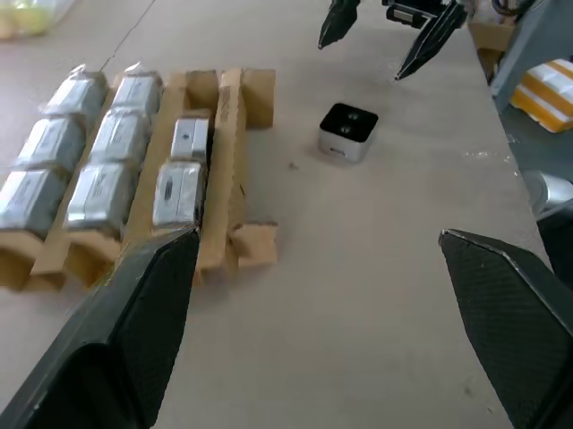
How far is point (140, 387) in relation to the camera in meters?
0.06

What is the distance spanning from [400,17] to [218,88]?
0.626 feet

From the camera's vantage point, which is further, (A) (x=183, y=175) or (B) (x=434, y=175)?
(B) (x=434, y=175)

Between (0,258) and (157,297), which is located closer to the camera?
(157,297)

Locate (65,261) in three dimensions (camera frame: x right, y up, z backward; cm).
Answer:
(-11.8, -2.4, -18.7)

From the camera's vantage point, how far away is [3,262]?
0.20 m

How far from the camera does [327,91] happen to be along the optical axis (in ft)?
1.08

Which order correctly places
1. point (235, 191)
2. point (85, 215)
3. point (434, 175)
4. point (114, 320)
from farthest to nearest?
point (434, 175), point (235, 191), point (85, 215), point (114, 320)

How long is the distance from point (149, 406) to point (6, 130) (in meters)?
0.34

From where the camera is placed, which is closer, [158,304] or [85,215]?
[158,304]

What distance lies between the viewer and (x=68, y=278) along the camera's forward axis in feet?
0.65

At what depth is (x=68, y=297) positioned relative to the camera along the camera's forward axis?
196 mm

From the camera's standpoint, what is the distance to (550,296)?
0.210 ft

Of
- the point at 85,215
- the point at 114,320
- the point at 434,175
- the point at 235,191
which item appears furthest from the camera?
the point at 434,175

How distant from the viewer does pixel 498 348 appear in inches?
2.92

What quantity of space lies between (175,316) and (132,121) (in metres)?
0.19

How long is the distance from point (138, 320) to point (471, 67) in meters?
0.40

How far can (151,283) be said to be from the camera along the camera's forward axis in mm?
68

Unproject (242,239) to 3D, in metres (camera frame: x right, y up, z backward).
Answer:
(-0.025, -0.013, -0.199)

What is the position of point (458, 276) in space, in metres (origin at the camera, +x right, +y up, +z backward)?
(0.046, -0.016, -0.093)

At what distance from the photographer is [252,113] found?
0.29 metres

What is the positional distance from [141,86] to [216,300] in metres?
0.17

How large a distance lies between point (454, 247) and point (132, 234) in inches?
6.50
